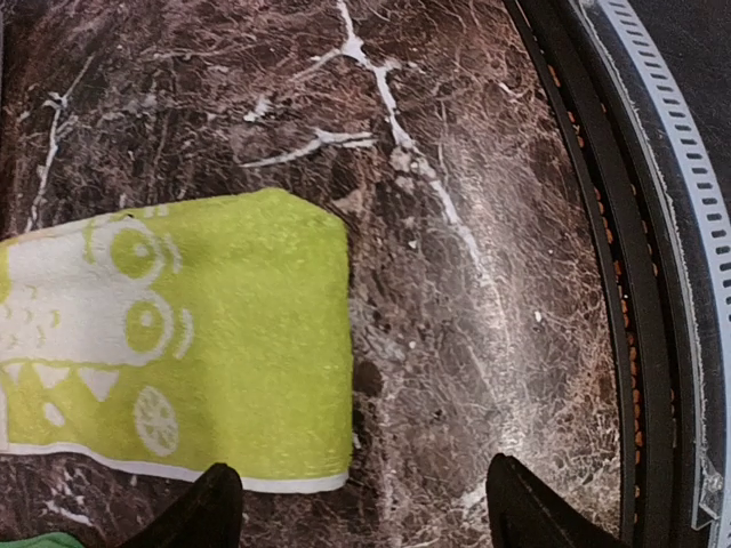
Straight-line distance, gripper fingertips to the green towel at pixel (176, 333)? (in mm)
~113 millimeters.

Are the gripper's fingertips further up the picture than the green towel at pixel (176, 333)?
No.

